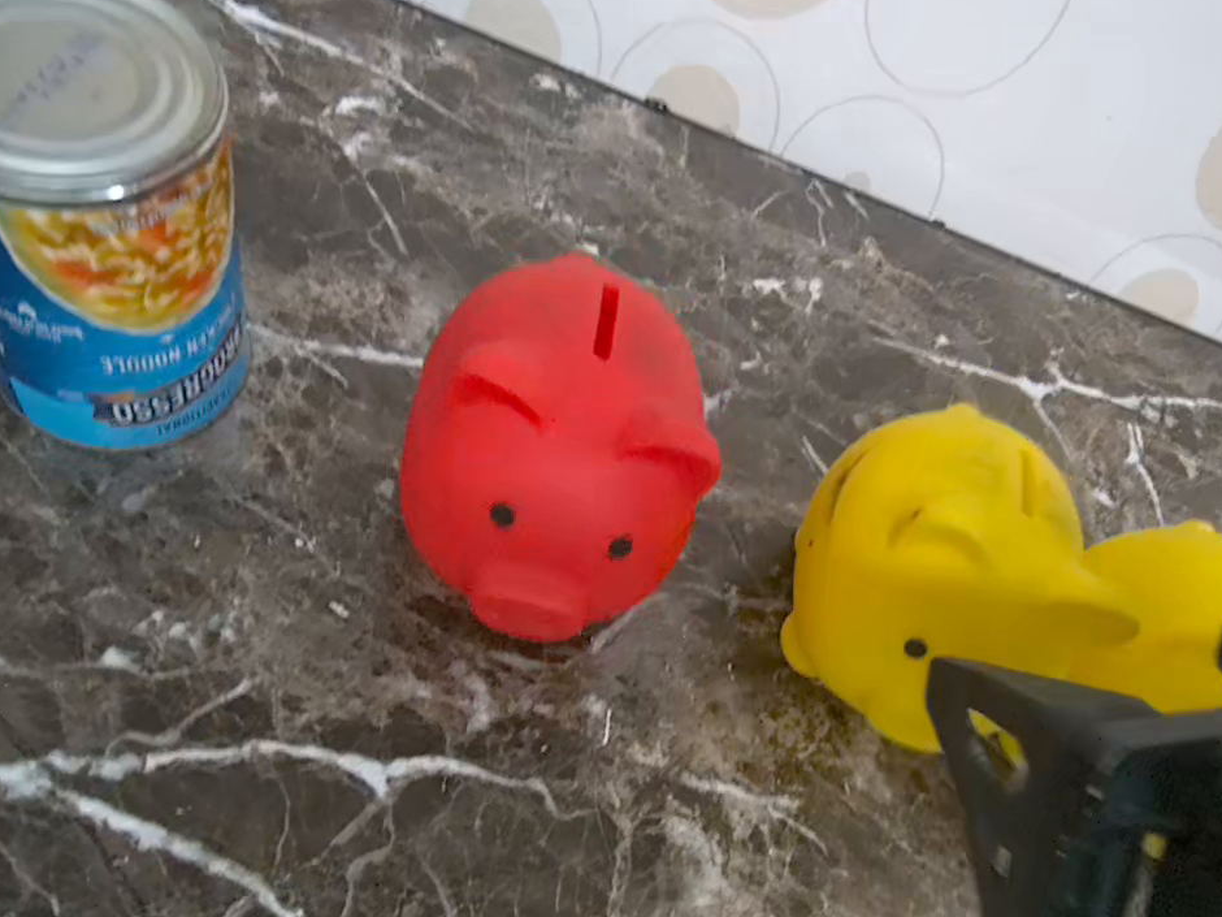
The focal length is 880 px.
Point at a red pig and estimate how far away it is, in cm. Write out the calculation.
Pixel: (557, 449)
Edges: (471, 606), (646, 290)
Span in the image = sqrt((646 - 471)**2 + (606 - 290)**2) = 361 px
True span ~ 11.0 cm
Depth = focal length * true span / span in the image = 880 * 11.0 / 361 = 26.8 cm
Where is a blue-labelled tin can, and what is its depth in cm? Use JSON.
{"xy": [76, 206], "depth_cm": 22.4}
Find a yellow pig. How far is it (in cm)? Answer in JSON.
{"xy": [926, 558], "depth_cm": 28.0}
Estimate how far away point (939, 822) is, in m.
0.348
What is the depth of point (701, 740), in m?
0.332
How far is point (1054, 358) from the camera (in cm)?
50.7
